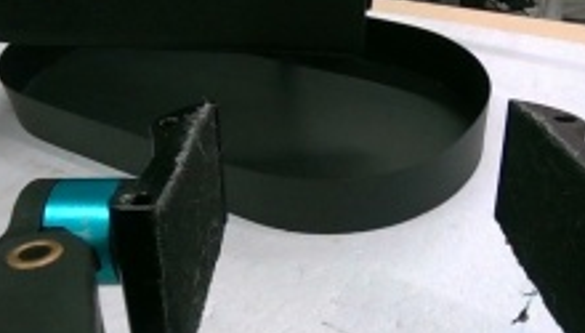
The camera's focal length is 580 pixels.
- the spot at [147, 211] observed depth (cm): 8
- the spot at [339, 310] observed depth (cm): 21
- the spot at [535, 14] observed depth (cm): 189
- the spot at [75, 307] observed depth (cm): 6
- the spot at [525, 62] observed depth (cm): 35
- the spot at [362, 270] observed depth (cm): 23
